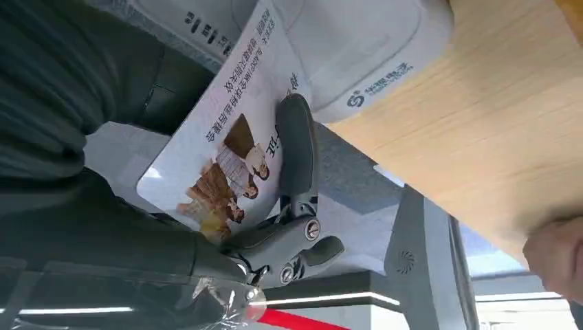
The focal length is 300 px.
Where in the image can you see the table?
(481, 131)

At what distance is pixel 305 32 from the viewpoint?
0.395 ft

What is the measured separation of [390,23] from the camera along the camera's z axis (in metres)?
0.11

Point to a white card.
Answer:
(221, 131)

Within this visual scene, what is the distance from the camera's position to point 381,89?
146 millimetres

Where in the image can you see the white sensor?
(358, 48)

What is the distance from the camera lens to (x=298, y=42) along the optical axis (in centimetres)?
12.5

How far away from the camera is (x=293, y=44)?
4.96 inches
